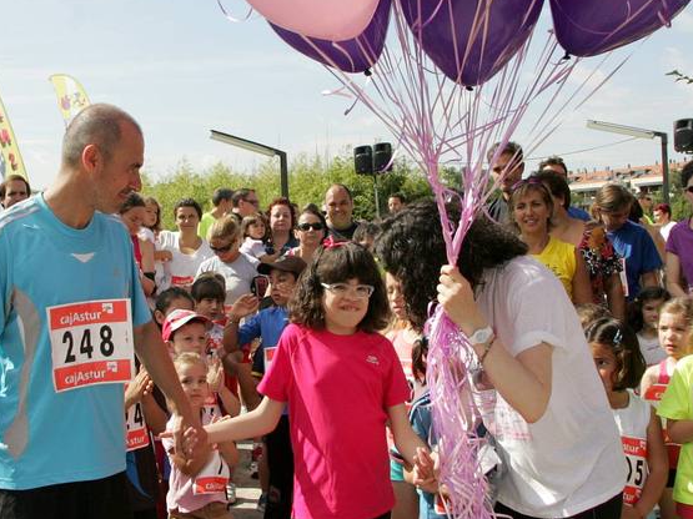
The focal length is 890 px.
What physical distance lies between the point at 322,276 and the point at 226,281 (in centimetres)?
286

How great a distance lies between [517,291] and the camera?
2566 mm

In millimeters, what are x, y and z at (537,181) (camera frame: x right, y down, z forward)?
(977, -410, 4855)

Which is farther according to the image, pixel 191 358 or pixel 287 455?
pixel 287 455

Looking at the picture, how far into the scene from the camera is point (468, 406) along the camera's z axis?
277 centimetres

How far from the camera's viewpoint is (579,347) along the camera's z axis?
2.59m

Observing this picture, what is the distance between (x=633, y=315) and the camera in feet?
16.4

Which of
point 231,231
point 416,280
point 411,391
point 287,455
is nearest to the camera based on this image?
point 416,280

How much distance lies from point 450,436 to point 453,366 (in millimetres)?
214

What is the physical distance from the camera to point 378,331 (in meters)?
3.27

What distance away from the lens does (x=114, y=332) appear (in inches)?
109

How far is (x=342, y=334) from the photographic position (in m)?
3.06

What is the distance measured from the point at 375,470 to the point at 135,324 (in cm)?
94

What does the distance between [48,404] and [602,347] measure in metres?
1.95

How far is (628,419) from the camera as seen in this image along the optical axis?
3425 mm

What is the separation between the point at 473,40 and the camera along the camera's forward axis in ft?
9.53

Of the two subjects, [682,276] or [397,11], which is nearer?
[397,11]

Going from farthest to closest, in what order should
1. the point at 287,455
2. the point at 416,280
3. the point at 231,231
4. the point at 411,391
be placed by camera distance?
the point at 231,231 → the point at 287,455 → the point at 411,391 → the point at 416,280

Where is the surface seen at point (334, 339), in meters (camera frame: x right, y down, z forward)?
(-0.05, 0.27, 3.04)

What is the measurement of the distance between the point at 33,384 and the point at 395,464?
159 centimetres

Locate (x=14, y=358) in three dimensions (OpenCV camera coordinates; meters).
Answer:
(-1.02, 0.30, 2.63)

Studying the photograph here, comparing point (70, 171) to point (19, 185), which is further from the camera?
point (19, 185)

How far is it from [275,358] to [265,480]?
2.13 metres
